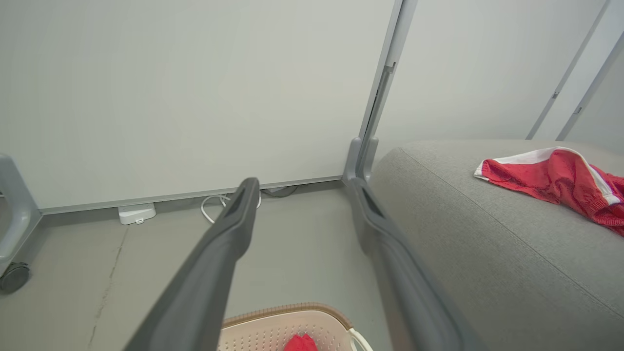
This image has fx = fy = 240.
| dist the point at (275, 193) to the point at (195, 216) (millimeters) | 277 |
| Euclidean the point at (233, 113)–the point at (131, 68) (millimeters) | 238 |
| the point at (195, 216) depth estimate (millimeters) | 735 |
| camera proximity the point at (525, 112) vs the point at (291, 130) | point at (291, 130) |
